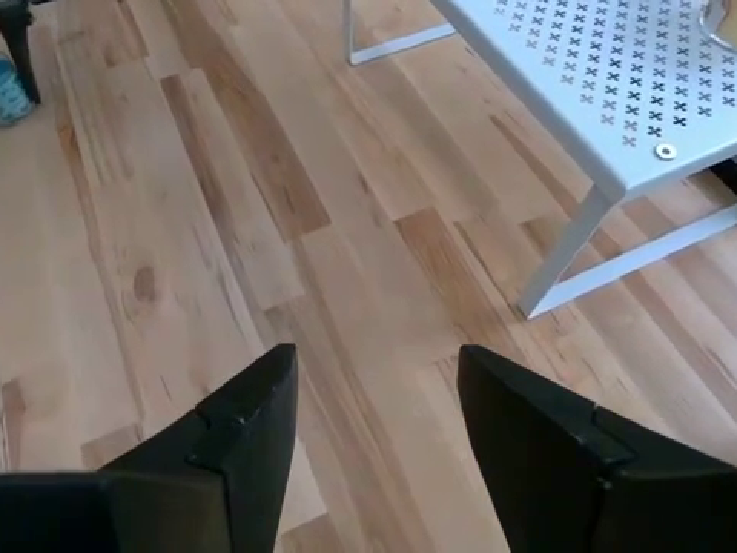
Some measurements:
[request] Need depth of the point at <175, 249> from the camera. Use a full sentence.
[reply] From the look of it, the point at <175, 249> is 38.6 centimetres from the camera.
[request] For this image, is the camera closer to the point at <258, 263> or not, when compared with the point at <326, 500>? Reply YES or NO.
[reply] NO
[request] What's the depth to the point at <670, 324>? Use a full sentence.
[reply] From where the picture was taken, the point at <670, 324> is about 37.5 centimetres away.
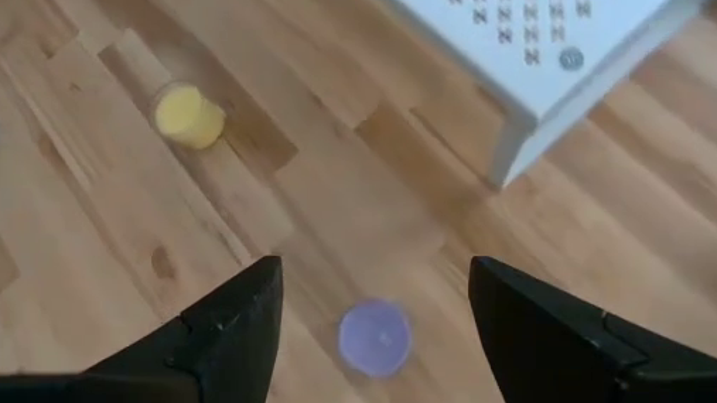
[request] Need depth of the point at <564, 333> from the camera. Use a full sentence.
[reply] From the look of it, the point at <564, 333> is 7.1 centimetres from the camera.
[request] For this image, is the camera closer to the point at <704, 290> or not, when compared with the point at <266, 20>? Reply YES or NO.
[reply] YES
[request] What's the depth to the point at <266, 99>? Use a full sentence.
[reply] From where the picture was taken, the point at <266, 99> is about 40.4 centimetres away.
